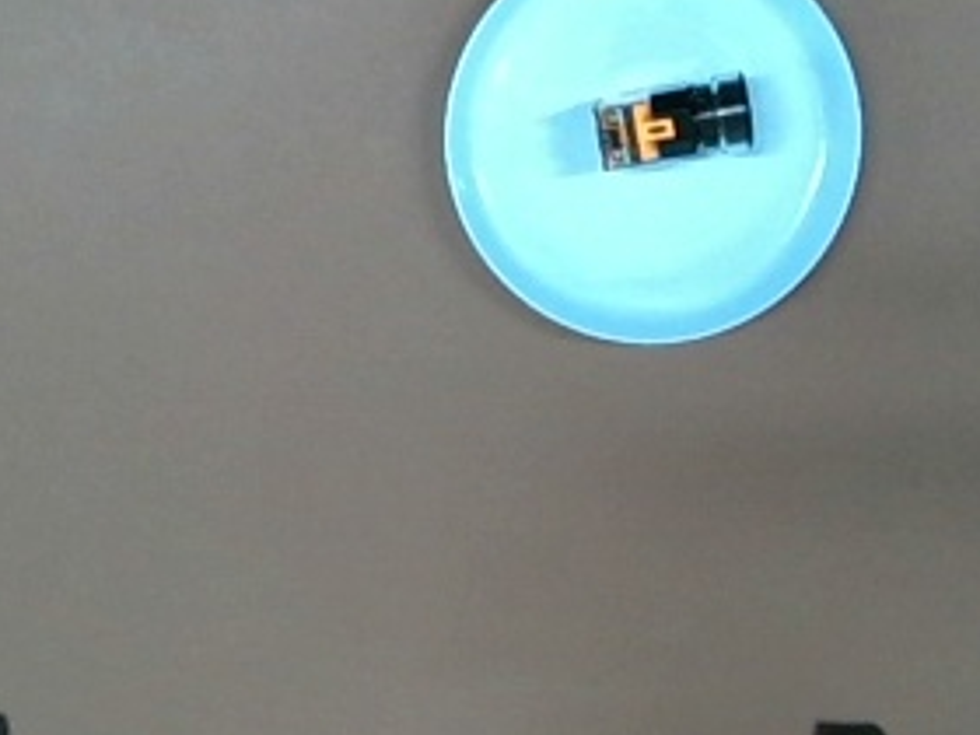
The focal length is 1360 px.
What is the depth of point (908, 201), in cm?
62.4
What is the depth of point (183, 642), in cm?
66.3
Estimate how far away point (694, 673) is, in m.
0.656
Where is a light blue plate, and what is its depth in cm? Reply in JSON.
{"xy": [670, 253], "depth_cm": 62.5}
